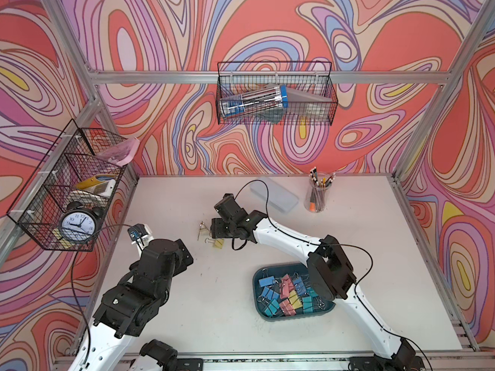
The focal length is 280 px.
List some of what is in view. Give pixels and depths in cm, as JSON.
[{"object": "teal binder clip lone", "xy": [272, 309], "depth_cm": 84.1}, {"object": "large teal binder clip", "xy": [306, 302], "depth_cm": 85.7}, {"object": "clear tube of pens", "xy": [276, 96], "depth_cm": 79.8}, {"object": "yellow white box in basket", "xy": [103, 184], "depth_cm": 75.9}, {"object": "black alarm clock", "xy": [78, 224], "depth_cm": 68.8}, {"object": "pink item in basket", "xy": [121, 152], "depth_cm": 78.9}]
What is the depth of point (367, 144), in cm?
115.0
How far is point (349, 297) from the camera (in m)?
0.633
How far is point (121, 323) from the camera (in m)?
0.447
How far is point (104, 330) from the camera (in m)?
0.446
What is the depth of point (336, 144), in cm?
115.7
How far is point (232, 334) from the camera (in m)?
0.814
